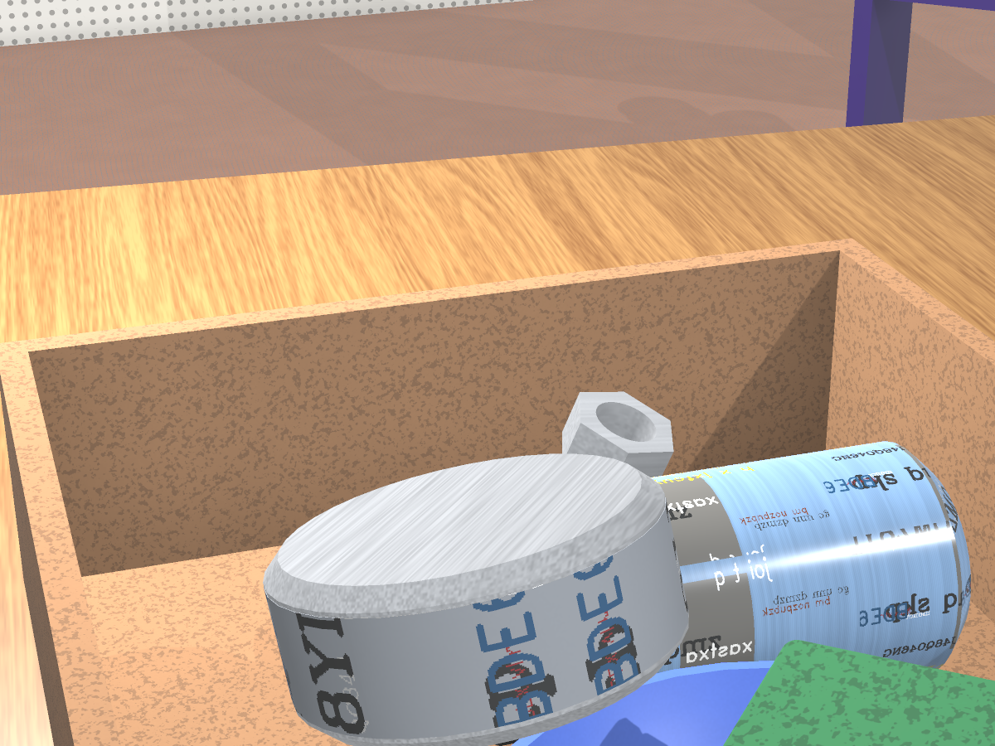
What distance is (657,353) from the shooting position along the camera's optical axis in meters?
0.585

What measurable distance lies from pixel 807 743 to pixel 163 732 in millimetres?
177

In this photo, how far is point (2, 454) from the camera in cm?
63.8

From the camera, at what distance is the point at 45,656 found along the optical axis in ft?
1.505

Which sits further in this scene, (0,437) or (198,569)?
(0,437)

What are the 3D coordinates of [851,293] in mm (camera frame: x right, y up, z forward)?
(107, 24, 587)

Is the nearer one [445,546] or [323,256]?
[445,546]

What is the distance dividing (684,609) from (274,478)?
0.647 ft

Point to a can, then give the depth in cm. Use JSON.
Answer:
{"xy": [478, 602], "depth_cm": 36.0}

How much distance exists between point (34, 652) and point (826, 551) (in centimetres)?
21.8

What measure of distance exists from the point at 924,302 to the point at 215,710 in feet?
0.750

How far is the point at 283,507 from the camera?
0.567 m

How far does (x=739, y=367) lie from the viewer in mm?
596

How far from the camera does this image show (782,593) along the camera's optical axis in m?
0.461

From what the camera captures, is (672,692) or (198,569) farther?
(198,569)

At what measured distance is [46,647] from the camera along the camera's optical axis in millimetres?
444

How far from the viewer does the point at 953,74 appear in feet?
11.269

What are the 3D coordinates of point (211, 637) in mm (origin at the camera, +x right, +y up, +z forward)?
(-78, -72, 527)
